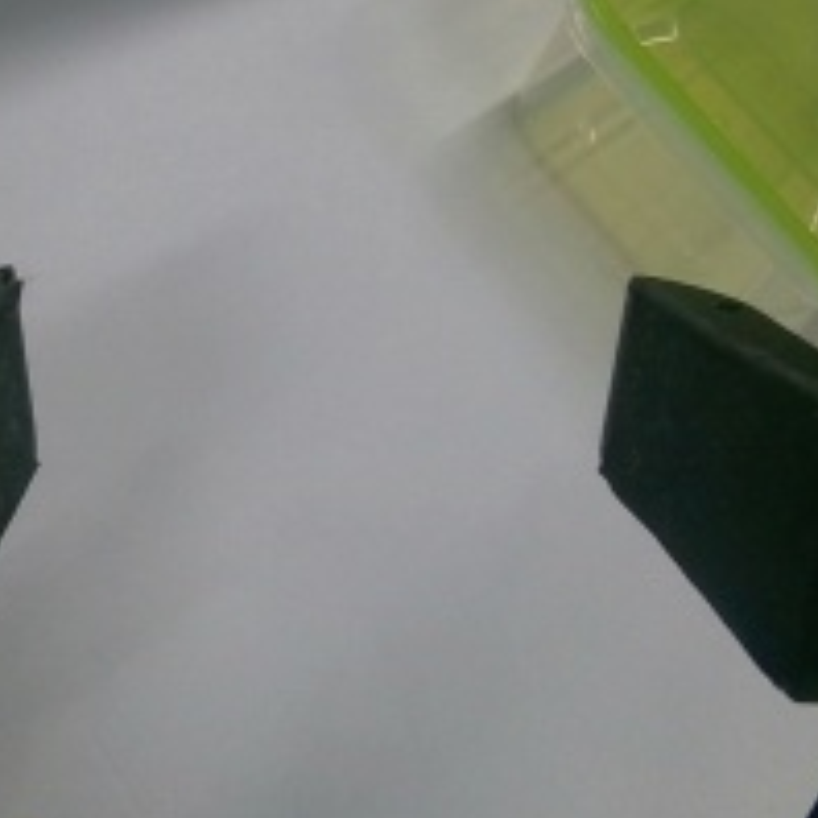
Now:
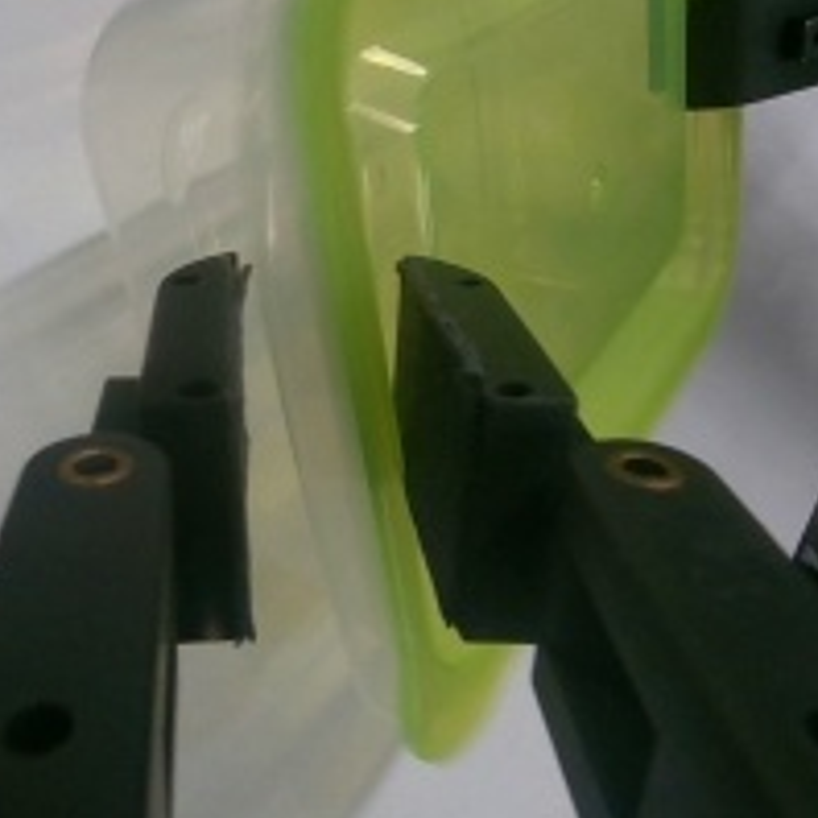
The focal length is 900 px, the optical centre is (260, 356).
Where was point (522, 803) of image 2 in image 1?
hidden
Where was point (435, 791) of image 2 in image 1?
hidden
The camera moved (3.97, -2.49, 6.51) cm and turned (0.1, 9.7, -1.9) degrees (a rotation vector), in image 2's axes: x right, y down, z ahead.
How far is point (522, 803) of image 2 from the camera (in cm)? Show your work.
Match in image 1: hidden, so can't triangulate
Depth ≈ 16.6 cm
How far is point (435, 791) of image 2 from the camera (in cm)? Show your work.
Match in image 1: hidden, so can't triangulate
Depth ≈ 15.7 cm
